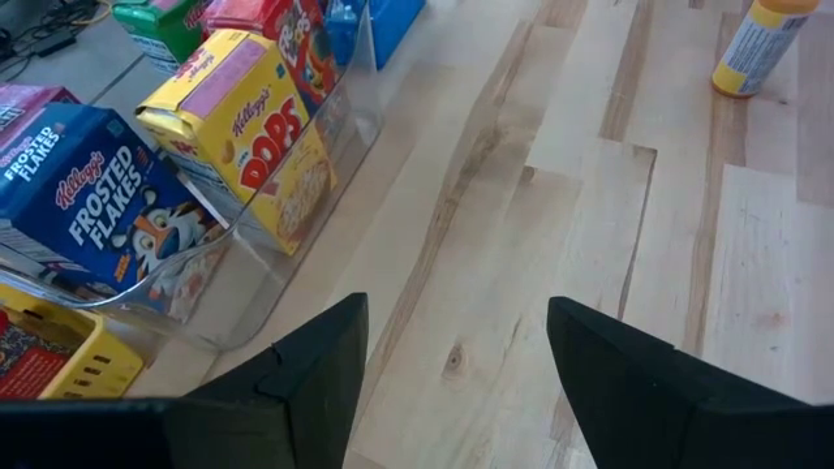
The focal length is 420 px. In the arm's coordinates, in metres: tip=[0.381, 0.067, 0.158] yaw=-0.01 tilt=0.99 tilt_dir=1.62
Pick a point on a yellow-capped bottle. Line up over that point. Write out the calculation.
Yellow-capped bottle: at (762, 26)
Spot straight below the gripper: (465, 435)
Error right in the picture ≈ 0.215 m
Error up in the picture ≈ 0.233 m
Picture right, in the arm's axes = (cos(yaw), sin(yaw)) = (cos(-0.01), sin(-0.01)) = (1.000, -0.010)
Picture up, in the arm's axes = (-sin(yaw), cos(yaw)) = (0.010, 1.000)
Move = error right · picture right + error up · picture up = 0.215 · (1.000, -0.010) + 0.233 · (0.010, 1.000) = (0.217, 0.231) m
New position = tip + move = (0.381, 0.067) + (0.217, 0.231) = (0.598, 0.298) m
Length of the move = √(0.217² + 0.231²) = 0.317 m
Lined up before the move (within 0.02 m)? 0.317 ≥ 0.02, so no
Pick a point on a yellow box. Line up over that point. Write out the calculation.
Yellow box: at (224, 116)
Spot straight below the gripper: (465, 435)
Error right in the picture ≈ -0.110 m
Error up in the picture ≈ 0.122 m
Picture right, in the arm's axes = (cos(yaw), sin(yaw)) = (cos(-0.01), sin(-0.01)) = (1.000, -0.010)
Picture up, in the arm's axes = (-sin(yaw), cos(yaw)) = (0.010, 1.000)
Move = error right · picture right + error up · picture up = -0.110 · (1.000, -0.010) + 0.122 · (0.010, 1.000) = (-0.109, 0.123) m
New position = tip + move = (0.381, 0.067) + (-0.109, 0.123) = (0.272, 0.190) m
Length of the move = √((-0.109)² + 0.123²) = 0.164 m
Lined up before the move (within 0.02 m)? 0.164 ≥ 0.02, so no
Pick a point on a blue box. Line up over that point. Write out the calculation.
Blue box: at (102, 215)
Spot straight below the gripper: (465, 435)
Error right in the picture ≈ -0.179 m
Error up in the picture ≈ 0.086 m
Picture right, in the arm's axes = (cos(yaw), sin(yaw)) = (cos(-0.01), sin(-0.01)) = (1.000, -0.010)
Picture up, in the arm's axes = (-sin(yaw), cos(yaw)) = (0.010, 1.000)
Move = error right · picture right + error up · picture up = -0.179 · (1.000, -0.010) + 0.086 · (0.010, 1.000) = (-0.178, 0.088) m
New position = tip + move = (0.381, 0.067) + (-0.178, 0.088) = (0.203, 0.155) m
Length of the move = √((-0.178)² + 0.088²) = 0.199 m
Lined up before the move (within 0.02 m)? 0.199 ≥ 0.02, so no
